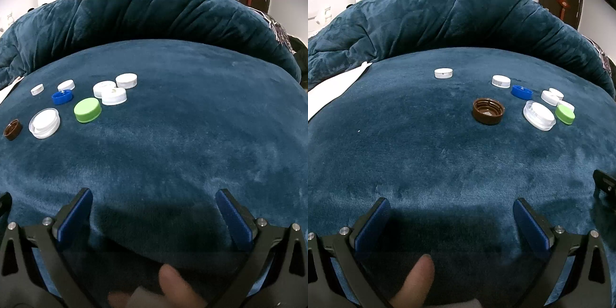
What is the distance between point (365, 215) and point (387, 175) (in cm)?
3.8

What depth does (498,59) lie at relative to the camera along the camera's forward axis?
0.307 metres

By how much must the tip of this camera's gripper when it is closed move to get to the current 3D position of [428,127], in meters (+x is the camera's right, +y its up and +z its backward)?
(-0.022, 0.062, -0.001)

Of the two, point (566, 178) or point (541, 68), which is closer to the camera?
point (566, 178)

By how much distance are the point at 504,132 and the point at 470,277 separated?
120 mm

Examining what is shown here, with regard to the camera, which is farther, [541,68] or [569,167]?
[541,68]

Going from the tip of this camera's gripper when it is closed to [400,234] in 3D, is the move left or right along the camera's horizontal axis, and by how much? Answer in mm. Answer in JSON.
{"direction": "left", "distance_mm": 31}

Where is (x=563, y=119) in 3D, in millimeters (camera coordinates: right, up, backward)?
(133, 46, -154)

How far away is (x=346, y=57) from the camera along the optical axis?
274 mm

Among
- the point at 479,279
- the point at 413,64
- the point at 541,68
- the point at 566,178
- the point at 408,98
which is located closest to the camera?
the point at 479,279

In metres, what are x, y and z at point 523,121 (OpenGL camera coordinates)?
(0.066, 0.035, -0.145)

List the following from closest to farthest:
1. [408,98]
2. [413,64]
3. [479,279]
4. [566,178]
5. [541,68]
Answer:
[479,279] < [566,178] < [408,98] < [413,64] < [541,68]

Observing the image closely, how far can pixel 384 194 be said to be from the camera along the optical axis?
0.092m

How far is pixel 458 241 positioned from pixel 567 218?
89 mm

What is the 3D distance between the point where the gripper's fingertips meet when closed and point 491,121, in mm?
76

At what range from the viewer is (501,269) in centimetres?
6.8

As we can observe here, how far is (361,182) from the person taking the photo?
3.73 inches

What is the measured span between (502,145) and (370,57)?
0.460 meters

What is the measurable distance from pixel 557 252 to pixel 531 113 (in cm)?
13.2

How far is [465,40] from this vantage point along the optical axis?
34.2 cm

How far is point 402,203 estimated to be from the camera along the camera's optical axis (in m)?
0.090

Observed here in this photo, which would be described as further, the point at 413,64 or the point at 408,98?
the point at 413,64

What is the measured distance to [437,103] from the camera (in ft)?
0.517

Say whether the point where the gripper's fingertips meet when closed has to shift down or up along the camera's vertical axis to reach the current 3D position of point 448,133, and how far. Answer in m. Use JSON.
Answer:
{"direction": "up", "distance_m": 0.056}

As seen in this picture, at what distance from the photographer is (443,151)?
4.51 inches

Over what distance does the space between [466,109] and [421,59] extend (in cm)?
25.0

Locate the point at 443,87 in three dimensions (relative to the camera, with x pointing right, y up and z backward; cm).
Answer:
(-2.4, 9.3, -18.7)
